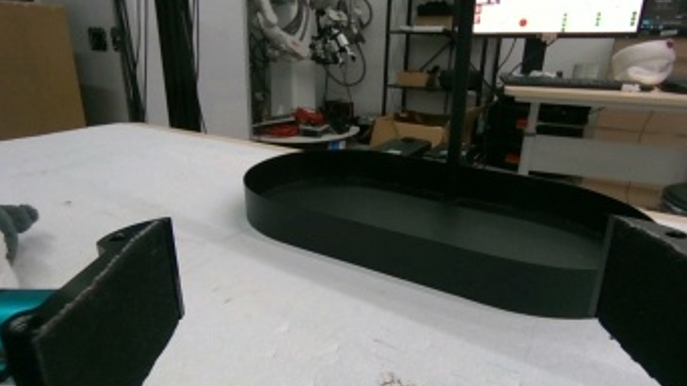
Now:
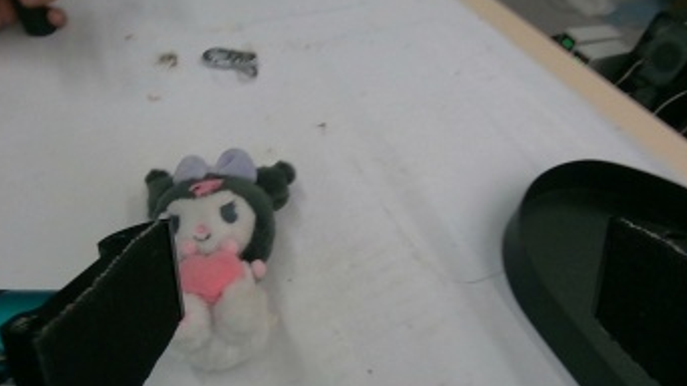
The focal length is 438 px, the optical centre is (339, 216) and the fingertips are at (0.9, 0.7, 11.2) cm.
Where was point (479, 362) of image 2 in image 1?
[245, 269]
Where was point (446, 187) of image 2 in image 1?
[192, 205]
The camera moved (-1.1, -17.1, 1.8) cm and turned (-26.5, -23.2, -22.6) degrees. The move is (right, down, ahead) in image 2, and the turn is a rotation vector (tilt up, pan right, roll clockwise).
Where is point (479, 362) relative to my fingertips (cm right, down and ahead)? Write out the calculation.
In image 1: (245, 269)
Lens distortion: small
With the camera's turn undone = (245, 269) rotated by (26.5, 23.2, 22.6) degrees = (452, 56)
Parallax in y = 56 - 362 = -306 px
Pixels from centre = 56 - 216 = -160 px
Depth = (focal length * move down - pixels from centre * move ahead) / parallax = (438 * (-17.1) - (-160) * 1.8) / (-306) = (-7489.8 - (-288)) / (-306) = -7201.8 / (-306) = 23.5 cm
Right of the camera = (x - centre x) * depth / focal length = (479 - 339) * 23.5 / 438 = 7.5 cm
Down from the camera = (y - centre y) * depth / focal length = (362 - 216) * 23.5 / 438 = 7.8 cm
Offset = (right, down, depth) - fingertips = (7.5, 7.8, 23.5) - (0.9, 0.7, 11.2) = (6.6, 7.1, 12.3) cm
Is that point where the fingertips would close? no
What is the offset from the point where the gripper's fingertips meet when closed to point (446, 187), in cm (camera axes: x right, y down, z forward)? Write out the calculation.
In image 1: (192, 205)
Lens distortion: small
With the camera's turn undone = (192, 205) rotated by (26.5, 23.2, 22.6) degrees = (426, -36)
Parallax in y = -36 - 187 = -223 px
Pixels from centre = -36 - 216 = -252 px
Depth = (focal length * move down - pixels from centre * move ahead) / parallax = (438 * (-17.1) - (-252) * 1.8) / (-223) = (-7489.8 - (-453.6)) / (-223) = -7036.2 / (-223) = 31.6 cm
Right of the camera = (x - centre x) * depth / focal length = (446 - 339) * 31.6 / 438 = 7.7 cm
Down from the camera = (y - centre y) * depth / focal length = (187 - 216) * 31.6 / 438 = -2.1 cm
Offset = (right, down, depth) - fingertips = (7.7, -2.1, 31.6) - (0.9, 0.7, 11.2) = (6.8, -2.8, 20.4) cm
Is that point where the fingertips would close? no
